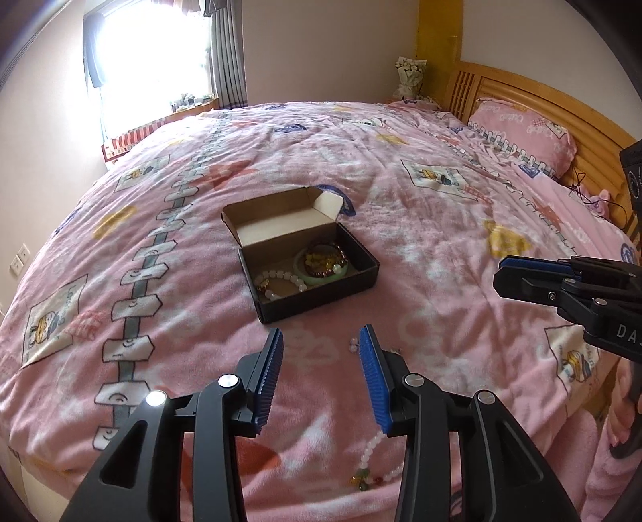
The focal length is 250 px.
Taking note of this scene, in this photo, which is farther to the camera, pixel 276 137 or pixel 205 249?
pixel 276 137

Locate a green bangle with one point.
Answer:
[321,267]

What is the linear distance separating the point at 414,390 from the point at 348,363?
0.599ft

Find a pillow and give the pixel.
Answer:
(522, 133)

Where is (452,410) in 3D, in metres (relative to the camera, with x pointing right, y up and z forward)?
(0.042, -0.042, 0.061)

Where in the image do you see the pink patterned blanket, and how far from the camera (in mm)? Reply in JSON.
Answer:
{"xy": [401, 225], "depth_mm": 418}

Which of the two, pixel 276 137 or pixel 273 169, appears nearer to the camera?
pixel 273 169

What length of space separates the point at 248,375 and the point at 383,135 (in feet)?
3.054

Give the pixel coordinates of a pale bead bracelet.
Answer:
(371, 462)

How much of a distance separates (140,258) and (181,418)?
0.374m

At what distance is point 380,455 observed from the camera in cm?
18.2

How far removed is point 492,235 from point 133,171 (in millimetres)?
1023

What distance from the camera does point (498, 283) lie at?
118 millimetres

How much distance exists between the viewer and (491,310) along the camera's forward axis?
11.04 inches

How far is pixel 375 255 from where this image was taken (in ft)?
1.155

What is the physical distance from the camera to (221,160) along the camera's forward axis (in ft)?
1.914

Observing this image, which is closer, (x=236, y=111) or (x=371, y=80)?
(x=236, y=111)

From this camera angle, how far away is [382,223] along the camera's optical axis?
41.6 cm

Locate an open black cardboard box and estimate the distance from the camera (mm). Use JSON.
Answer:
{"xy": [317, 299], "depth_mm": 277}

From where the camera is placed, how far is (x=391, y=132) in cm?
83.9

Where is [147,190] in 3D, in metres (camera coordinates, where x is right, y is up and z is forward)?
(-0.431, 0.214, 0.482)

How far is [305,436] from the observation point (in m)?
0.193

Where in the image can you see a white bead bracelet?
[281,281]
